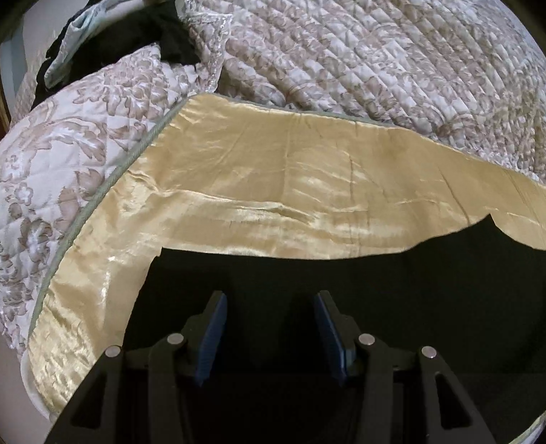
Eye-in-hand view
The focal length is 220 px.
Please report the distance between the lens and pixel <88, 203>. 152 mm
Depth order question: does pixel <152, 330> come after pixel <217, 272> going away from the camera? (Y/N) N
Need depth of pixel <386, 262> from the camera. 145 mm
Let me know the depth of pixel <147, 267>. 138 mm
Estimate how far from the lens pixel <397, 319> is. 114 mm
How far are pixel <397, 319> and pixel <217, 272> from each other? 122 mm
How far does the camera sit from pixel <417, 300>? 121 mm
